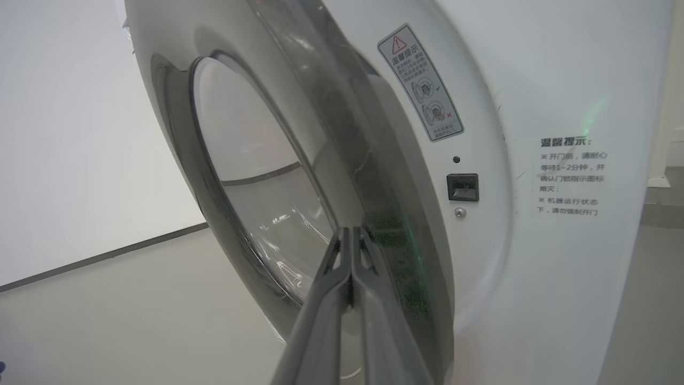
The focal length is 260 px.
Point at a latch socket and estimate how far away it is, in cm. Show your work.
Location: (463, 187)
Opposite edges: (462, 173), (463, 201)
Apparent size = √((463 − 462)² + (201 − 173)²) = 28 px
Real size ≈ 2.1 cm
Depth = focal length × real size ÷ apparent size = 260 × 2.1 ÷ 28 = 19.5 cm
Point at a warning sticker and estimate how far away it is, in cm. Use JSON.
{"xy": [422, 79], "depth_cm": 16.8}
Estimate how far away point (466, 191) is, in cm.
18.5
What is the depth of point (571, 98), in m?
0.12
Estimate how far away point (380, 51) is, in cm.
17.7
